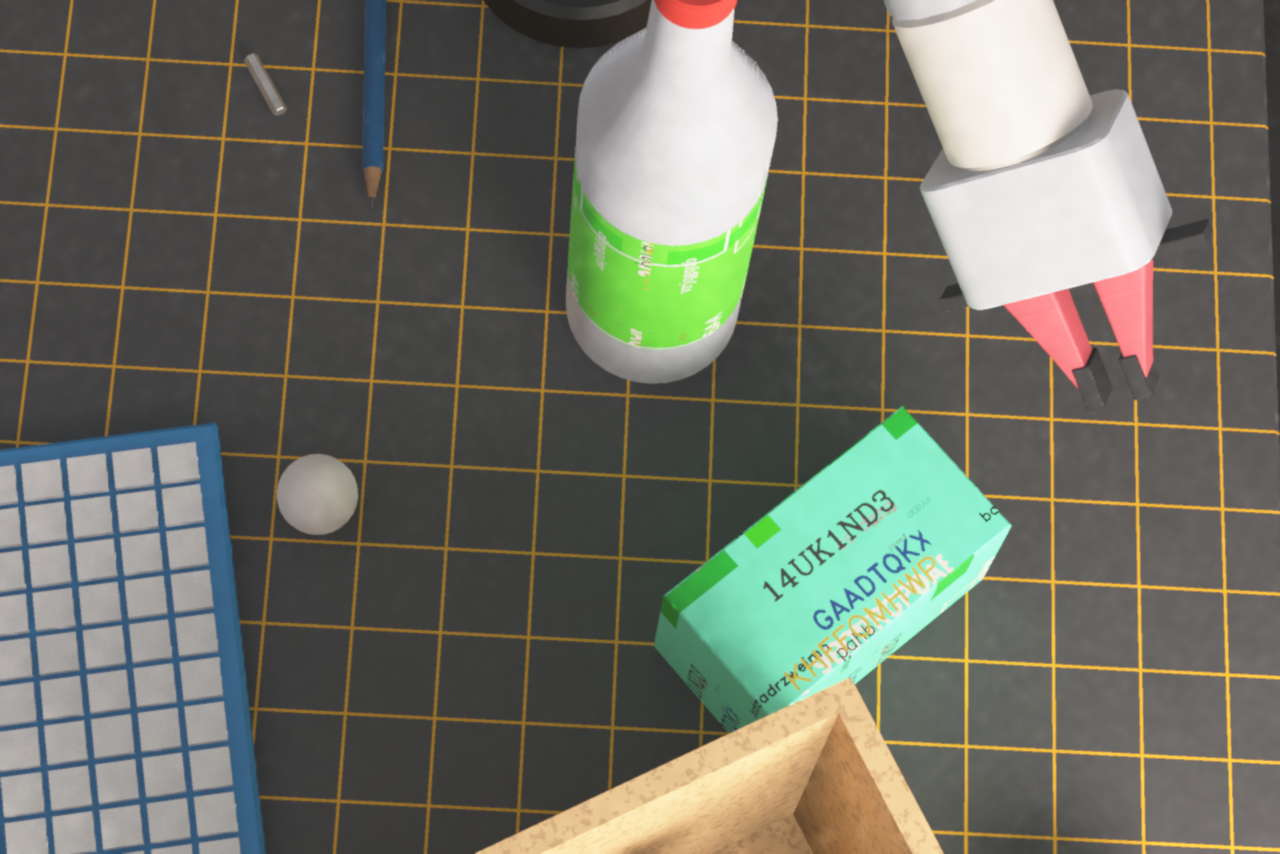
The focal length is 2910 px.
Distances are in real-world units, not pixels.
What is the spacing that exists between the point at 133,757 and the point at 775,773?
272mm

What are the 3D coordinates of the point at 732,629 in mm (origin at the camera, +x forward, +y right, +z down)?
(1155, 37, 80)

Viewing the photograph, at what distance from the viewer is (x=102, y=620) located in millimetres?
1204

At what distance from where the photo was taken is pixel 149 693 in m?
1.194

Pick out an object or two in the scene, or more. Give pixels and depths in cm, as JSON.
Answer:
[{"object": "box", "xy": [831, 577], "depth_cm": 116.5}, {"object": "bottle", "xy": [667, 193], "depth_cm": 109.1}]

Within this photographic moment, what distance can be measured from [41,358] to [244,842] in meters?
0.236

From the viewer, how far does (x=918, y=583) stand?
1166 mm

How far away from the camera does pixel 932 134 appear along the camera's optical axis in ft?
4.324

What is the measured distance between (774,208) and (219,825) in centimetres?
36.8

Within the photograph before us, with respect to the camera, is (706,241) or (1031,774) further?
(1031,774)

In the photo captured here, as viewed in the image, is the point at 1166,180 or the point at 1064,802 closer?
the point at 1064,802

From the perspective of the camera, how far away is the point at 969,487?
118.1 centimetres

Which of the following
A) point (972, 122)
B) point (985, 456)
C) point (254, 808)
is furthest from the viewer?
point (985, 456)

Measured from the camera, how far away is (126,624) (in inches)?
47.51

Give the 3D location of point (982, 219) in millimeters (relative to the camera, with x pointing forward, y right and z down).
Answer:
(1127, 132, -80)

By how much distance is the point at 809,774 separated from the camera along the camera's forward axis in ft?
3.728

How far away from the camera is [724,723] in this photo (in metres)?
1.212

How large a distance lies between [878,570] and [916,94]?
0.263 meters
